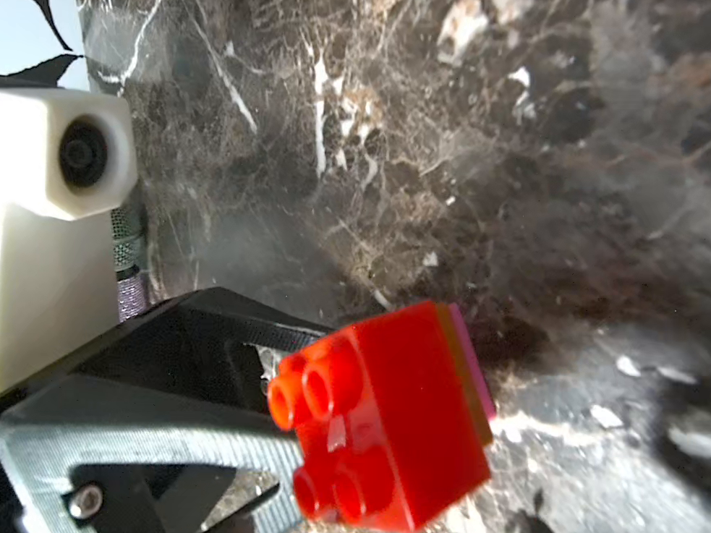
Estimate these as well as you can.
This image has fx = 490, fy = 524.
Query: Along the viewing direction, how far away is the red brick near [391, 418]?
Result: 9.5 cm.
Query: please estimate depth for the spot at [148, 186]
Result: 38.6 cm.
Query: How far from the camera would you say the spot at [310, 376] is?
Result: 10.1 cm.
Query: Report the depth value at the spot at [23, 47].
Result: 51.9 cm.
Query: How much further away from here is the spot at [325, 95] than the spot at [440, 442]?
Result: 7.8 cm.
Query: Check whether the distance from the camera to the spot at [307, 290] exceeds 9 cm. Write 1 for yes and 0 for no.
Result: 1
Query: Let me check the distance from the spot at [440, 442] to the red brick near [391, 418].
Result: 1.2 cm.
